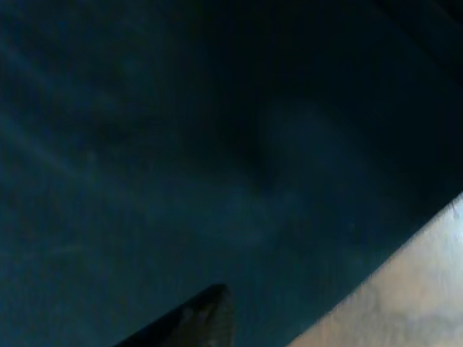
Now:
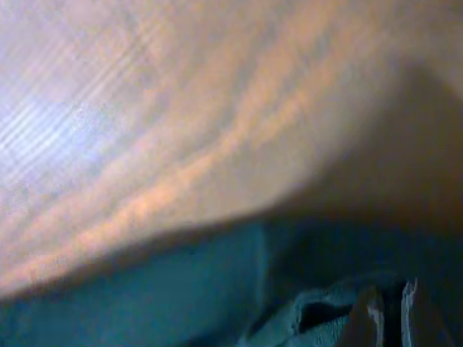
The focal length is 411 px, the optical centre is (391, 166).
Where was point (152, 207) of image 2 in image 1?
out of view
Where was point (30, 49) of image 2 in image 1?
out of view
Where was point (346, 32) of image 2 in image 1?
out of view
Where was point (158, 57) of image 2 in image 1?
out of view
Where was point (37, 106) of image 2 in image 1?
out of view
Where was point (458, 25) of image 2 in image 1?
out of view
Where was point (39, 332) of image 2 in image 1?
out of view
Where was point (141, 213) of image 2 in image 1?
out of view
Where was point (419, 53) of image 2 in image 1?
out of view
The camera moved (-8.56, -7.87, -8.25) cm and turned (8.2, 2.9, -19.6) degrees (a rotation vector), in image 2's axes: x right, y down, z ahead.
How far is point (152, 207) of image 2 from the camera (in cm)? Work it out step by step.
Match in image 1: out of view, so can't triangulate
Depth: about 24.4 cm
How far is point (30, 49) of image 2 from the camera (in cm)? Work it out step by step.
Match in image 1: out of view, so can't triangulate
Depth: about 24.9 cm
